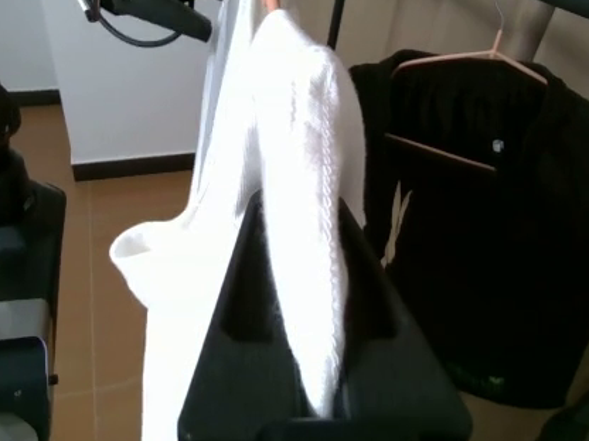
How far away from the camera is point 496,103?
56.5cm

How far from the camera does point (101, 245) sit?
5.215ft

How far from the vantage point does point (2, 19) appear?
1.960 metres

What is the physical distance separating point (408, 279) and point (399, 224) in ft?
0.349

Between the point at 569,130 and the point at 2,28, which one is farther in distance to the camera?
the point at 2,28

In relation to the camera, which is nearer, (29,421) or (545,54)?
(29,421)

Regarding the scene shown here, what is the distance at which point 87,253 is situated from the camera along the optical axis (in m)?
1.554

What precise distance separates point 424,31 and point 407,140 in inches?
12.96

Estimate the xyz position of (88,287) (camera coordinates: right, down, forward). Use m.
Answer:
(-0.676, 0.221, 1.444)

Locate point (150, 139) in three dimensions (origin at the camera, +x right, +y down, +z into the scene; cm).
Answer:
(-61.3, -34.7, 189.5)

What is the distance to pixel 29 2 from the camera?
6.420ft

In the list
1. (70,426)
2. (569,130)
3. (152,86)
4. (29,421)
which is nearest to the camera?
(29,421)

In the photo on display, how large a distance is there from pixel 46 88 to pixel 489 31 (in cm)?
220.7

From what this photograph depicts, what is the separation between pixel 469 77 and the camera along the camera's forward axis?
1.841 feet

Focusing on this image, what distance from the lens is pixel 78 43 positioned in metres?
1.611

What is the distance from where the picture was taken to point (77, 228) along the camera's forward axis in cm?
164.2

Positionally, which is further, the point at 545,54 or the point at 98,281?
the point at 98,281

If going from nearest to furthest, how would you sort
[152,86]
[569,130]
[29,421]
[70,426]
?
[29,421] < [569,130] < [70,426] < [152,86]

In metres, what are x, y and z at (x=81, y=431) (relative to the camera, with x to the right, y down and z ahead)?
(-0.539, 0.537, 1.108)

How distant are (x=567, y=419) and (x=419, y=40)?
645 mm

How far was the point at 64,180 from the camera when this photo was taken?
1832mm

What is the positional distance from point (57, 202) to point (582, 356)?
0.733m

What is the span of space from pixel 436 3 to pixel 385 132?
0.325 metres
